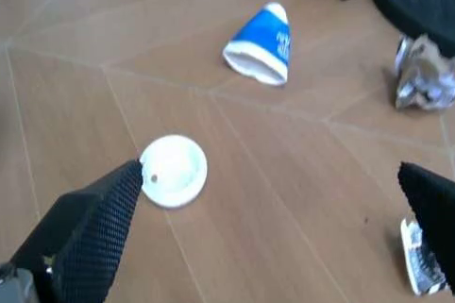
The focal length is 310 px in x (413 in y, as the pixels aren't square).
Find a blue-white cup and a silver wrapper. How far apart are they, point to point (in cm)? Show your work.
Blue-white cup: at (262, 43), depth ≈ 54.2 cm
Silver wrapper: at (421, 257), depth ≈ 37.3 cm
Gap in the image plane ≈ 30.4 cm
Depth gap = 54.2 − 37.3 = 16.9 cm
Total distance = √(gap in the image plane² + depth gap²) = √(30.4² + 16.9²) = 34.8 cm
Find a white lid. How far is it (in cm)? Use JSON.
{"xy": [174, 173], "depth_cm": 43.8}
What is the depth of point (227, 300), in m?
0.360
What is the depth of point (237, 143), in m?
0.484
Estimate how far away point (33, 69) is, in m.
0.552
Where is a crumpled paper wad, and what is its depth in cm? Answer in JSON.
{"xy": [425, 76], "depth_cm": 49.0}
